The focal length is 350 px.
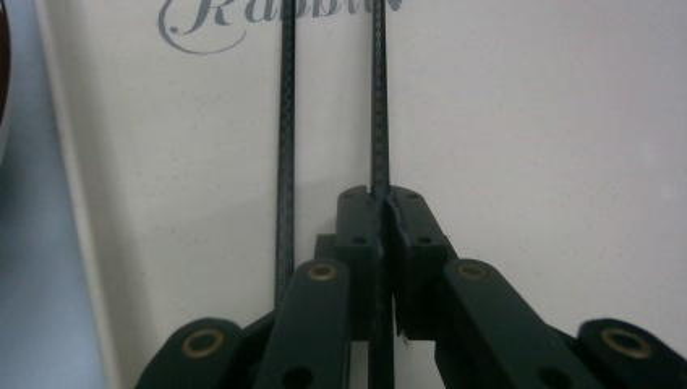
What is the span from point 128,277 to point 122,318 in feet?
0.034

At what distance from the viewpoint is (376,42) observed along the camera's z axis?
137 mm

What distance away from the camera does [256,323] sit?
65mm

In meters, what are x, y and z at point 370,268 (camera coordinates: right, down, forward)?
(0.006, 0.016, 0.075)

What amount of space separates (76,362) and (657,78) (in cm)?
27.1

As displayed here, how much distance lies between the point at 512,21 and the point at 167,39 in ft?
0.501

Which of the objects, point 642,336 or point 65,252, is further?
point 65,252

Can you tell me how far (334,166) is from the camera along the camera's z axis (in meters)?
0.119

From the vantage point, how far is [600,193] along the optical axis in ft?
0.482

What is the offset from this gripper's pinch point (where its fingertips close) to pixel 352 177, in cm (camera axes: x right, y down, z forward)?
(-0.7, -1.2, 0.3)

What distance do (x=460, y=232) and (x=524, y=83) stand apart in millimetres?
81

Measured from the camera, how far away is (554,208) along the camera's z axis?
13.8 cm

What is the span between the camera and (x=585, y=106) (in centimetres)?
16.2

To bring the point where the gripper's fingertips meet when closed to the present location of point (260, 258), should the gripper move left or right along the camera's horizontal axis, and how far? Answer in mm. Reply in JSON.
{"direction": "left", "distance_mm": 35}

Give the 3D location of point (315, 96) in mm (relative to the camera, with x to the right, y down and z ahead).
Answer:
(-10, -35, 126)

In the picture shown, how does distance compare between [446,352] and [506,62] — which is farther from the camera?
[506,62]

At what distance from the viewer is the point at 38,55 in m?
0.104

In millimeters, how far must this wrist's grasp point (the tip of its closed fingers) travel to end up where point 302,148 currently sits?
33

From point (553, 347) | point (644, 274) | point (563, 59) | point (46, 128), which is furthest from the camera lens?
point (563, 59)

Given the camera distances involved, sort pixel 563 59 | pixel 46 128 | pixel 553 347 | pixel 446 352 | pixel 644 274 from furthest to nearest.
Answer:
pixel 563 59 > pixel 644 274 > pixel 46 128 > pixel 446 352 > pixel 553 347

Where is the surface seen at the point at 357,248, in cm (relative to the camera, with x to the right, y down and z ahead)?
(0.3, 1.2, 7.4)

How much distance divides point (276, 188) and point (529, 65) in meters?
0.131

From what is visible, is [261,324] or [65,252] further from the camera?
[65,252]

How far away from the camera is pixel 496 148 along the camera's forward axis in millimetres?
140

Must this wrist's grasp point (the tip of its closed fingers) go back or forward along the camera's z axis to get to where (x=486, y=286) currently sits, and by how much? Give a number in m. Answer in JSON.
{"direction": "back", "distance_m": 0.046}

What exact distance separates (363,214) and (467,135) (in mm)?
74

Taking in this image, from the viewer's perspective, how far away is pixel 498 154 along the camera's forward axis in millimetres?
139
